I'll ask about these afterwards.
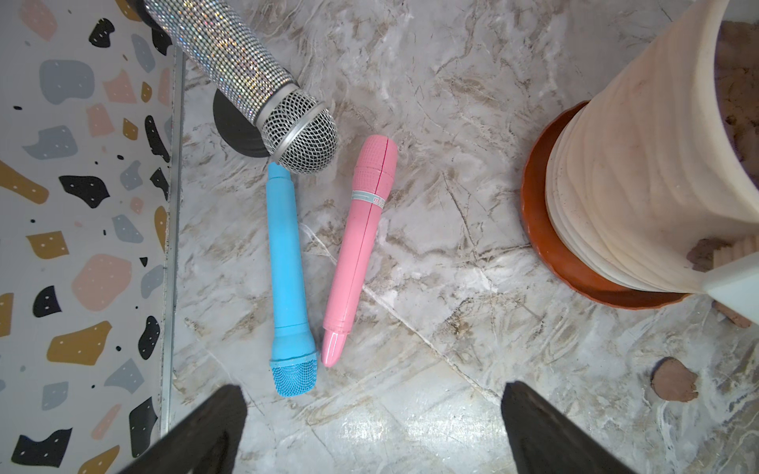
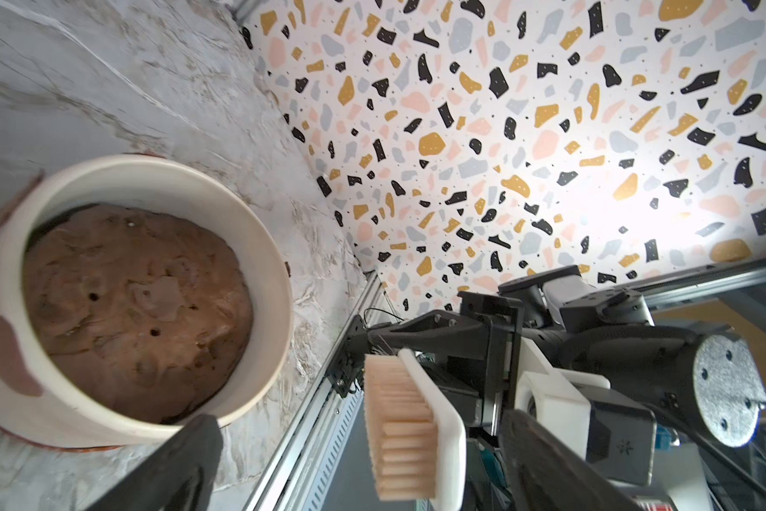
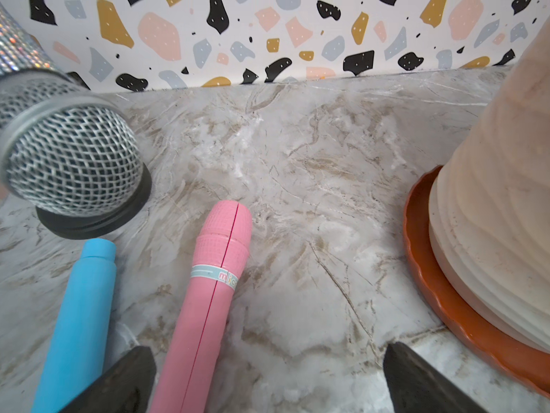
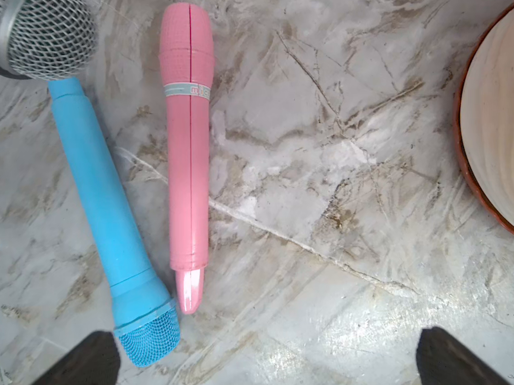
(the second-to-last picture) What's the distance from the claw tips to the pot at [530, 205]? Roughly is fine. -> Around 16 centimetres.
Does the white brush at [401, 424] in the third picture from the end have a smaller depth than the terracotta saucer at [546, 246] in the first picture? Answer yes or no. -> Yes.
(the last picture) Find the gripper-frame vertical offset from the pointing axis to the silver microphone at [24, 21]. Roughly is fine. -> Up by 8 centimetres.
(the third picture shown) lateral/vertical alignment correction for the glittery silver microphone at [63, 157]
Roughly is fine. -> Left by 7 centimetres, then up by 7 centimetres.
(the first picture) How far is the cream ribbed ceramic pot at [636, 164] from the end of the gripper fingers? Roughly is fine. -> Around 22 centimetres.
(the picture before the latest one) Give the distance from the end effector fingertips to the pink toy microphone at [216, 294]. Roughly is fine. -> Around 9 centimetres.
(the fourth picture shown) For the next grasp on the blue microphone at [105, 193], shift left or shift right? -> Left.
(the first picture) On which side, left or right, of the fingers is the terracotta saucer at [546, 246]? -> Right.
